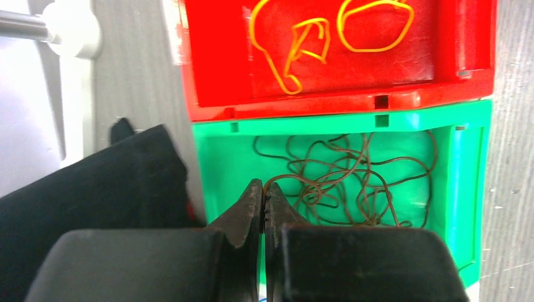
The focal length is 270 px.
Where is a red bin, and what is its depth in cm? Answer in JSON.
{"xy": [288, 58], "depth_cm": 22.4}
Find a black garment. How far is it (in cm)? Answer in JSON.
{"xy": [80, 198], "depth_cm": 11.0}
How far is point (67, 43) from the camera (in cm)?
29.9
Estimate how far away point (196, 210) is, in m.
0.318
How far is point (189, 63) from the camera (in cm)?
17.7
